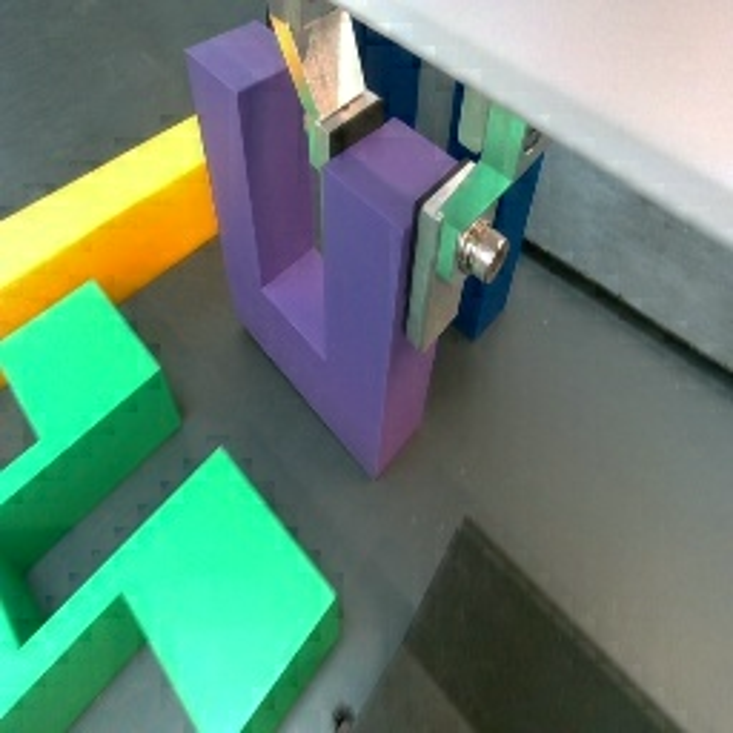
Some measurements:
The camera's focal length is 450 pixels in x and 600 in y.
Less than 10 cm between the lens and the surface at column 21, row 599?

no

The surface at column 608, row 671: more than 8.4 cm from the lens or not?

yes

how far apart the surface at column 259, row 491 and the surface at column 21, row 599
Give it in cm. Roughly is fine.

8 cm

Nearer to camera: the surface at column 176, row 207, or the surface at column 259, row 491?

the surface at column 259, row 491

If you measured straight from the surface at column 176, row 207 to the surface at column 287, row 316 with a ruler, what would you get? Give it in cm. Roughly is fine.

10 cm

